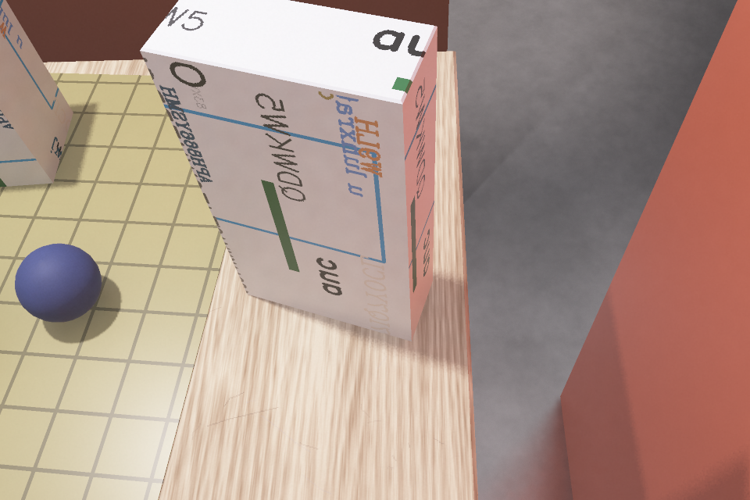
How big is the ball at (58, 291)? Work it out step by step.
Physical size: about 3.8 cm
Edges: (58, 244), (58, 322)
Size in pixels = 322 - 244 = 78 px
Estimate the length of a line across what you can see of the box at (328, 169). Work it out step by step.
Physical size: about 9.6 cm
Edges: (191, 167), (434, 172)
Size in pixels = sqrt((434 - 191)^2 + (172 - 167)^2) = 243 px
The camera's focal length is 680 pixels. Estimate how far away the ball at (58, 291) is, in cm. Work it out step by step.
Depth = focal length * physical size / size in pixels = 680 * 3.8 / 78 = 33.1 cm
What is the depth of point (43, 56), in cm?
87.3
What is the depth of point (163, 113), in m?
0.434
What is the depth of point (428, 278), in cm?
33.7
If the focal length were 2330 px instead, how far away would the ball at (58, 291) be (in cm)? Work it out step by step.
Depth = focal length * physical size / size in pixels = 2330 * 3.8 / 78 = 113.5 cm
